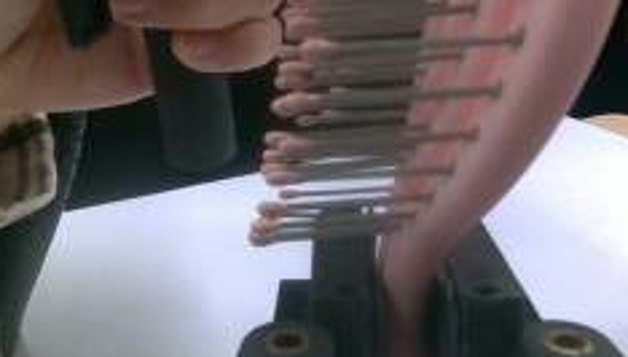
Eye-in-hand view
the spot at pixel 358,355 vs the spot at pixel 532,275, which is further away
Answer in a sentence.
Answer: The more distant is the spot at pixel 532,275.
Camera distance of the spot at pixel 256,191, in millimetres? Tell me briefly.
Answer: Depth: 514 mm.
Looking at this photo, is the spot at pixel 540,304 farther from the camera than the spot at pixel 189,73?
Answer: Yes
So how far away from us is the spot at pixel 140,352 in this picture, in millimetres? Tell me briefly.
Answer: 324 mm from the camera.
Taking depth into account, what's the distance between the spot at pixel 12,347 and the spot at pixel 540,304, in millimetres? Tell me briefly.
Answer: 310 mm
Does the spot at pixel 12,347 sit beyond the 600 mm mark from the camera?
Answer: No
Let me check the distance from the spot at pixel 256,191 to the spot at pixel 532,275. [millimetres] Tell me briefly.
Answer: About 256 mm, straight-line.
